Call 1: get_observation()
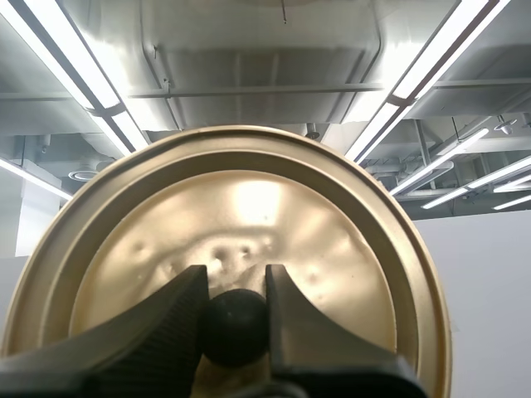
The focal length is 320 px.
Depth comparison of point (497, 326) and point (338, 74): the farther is point (338, 74).
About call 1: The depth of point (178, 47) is 5 feet.
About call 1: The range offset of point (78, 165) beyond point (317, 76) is 4 feet.
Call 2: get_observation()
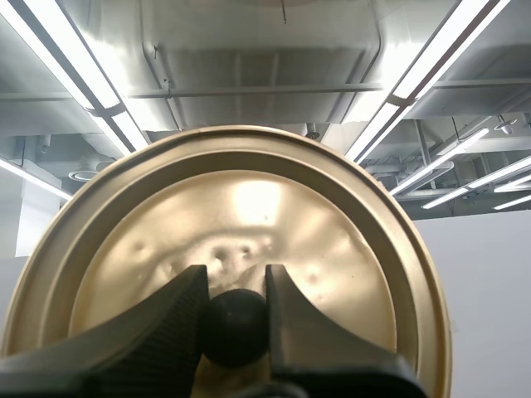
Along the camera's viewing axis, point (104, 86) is 3 feet out.
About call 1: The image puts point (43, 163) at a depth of 9 feet.
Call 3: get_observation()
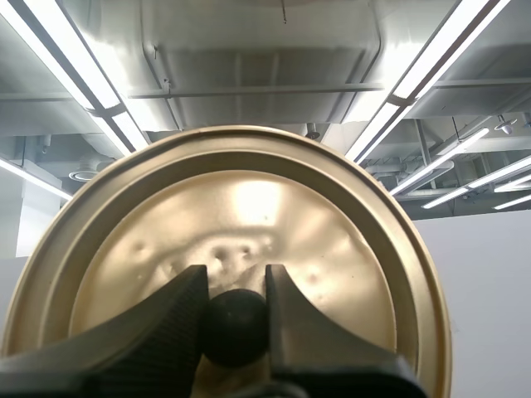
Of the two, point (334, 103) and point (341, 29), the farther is point (334, 103).
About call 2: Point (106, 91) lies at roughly 3 feet from the camera.
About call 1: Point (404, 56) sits 5 feet from the camera.
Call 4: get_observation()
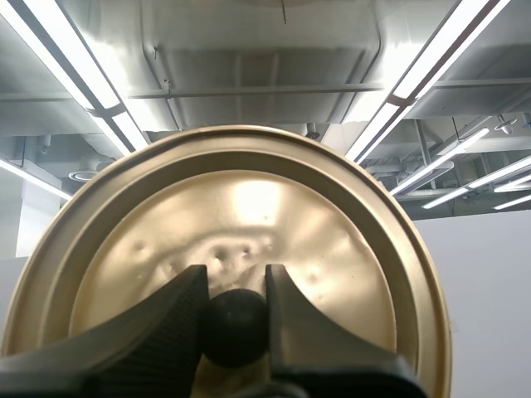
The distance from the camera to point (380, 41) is 5 feet.
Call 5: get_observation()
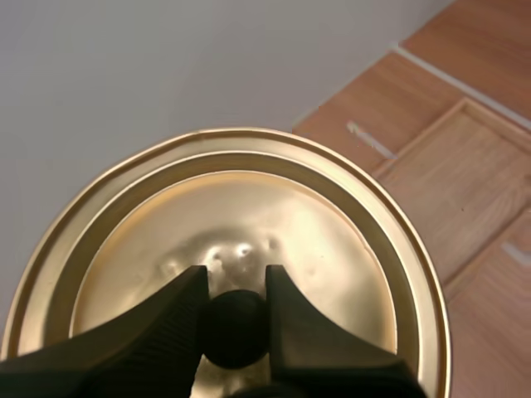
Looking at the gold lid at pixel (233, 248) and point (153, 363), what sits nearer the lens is point (153, 363).
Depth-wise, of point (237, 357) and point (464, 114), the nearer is point (237, 357).
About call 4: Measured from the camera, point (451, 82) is 7 feet away.
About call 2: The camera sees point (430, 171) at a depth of 11 feet.
